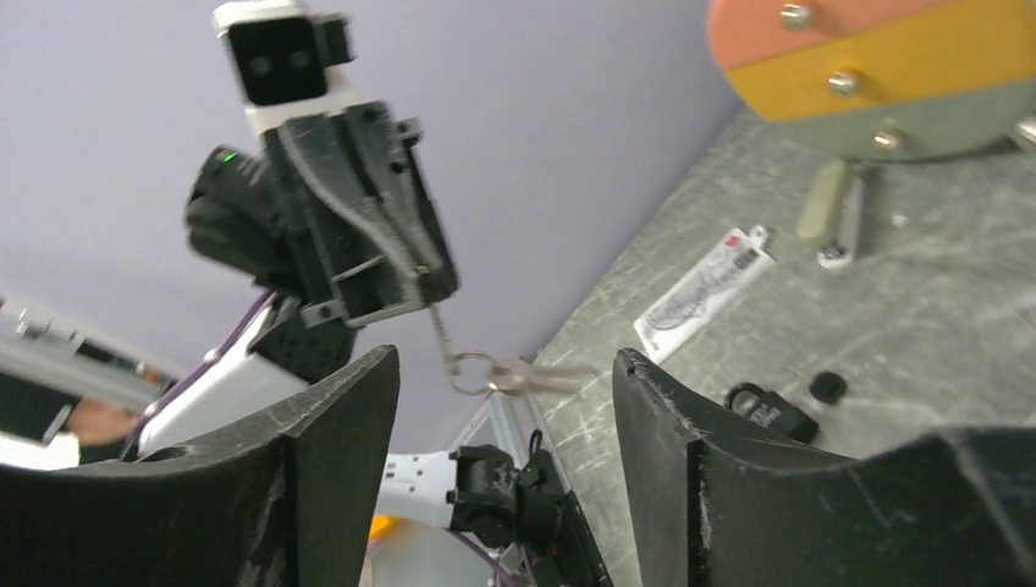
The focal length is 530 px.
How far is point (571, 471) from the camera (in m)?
0.652
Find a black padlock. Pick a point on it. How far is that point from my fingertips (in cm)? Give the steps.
Where the fingertips would meet: pixel (507, 357), depth ≈ 14.9 cm
Black padlock: pixel (756, 404), depth ≈ 46.8 cm
Ahead = object depth − fingertip depth = 46.8 − 14.9 = 31.9 cm
Right of the fingertips ≈ 20.9 cm
Down from the fingertips ≈ 8.1 cm
Total distance = √(ahead² + right² + down²) = √(31.9² + 20.9² + 8.1²) = 39.0 cm
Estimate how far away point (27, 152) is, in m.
0.625
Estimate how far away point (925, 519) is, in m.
0.038
